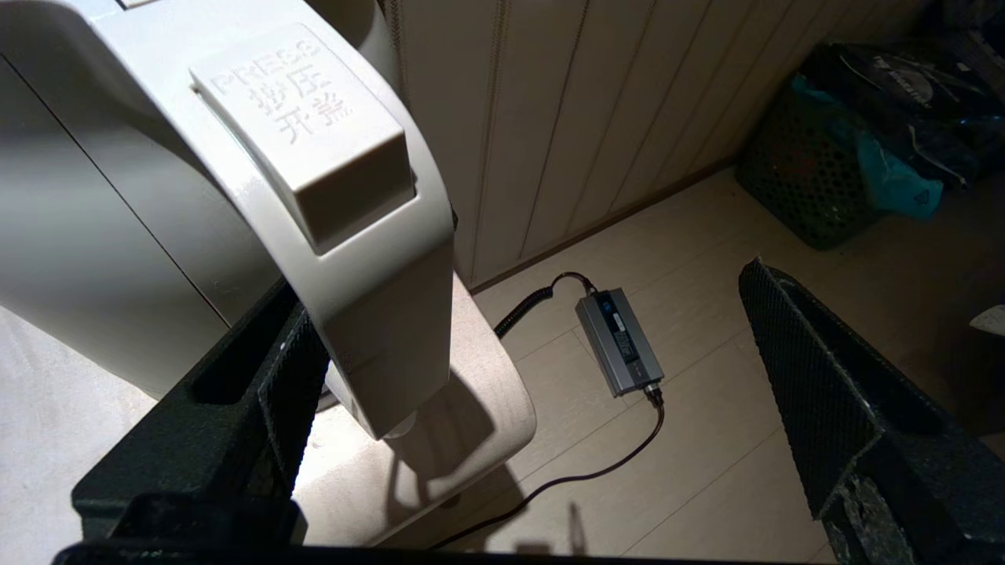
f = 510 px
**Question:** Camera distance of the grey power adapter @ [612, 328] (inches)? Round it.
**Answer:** 42 in.

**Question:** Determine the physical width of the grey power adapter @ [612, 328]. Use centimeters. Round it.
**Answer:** Close to 11 cm.

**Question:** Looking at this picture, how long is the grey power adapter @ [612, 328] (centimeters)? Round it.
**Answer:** Roughly 23 cm at its longest.

